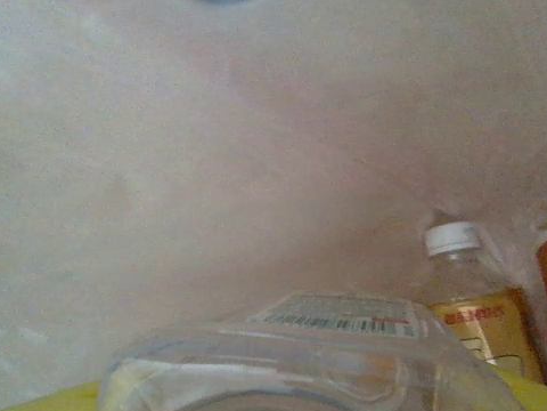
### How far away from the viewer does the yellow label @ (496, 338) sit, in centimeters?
22.5 centimeters

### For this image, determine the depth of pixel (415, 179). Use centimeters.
21.2 centimeters

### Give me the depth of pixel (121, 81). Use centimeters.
11.2 centimeters

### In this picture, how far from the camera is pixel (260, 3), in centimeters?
10.9 centimeters

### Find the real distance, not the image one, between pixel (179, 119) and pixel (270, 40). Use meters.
0.033 meters

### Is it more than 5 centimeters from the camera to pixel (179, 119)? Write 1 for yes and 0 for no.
1

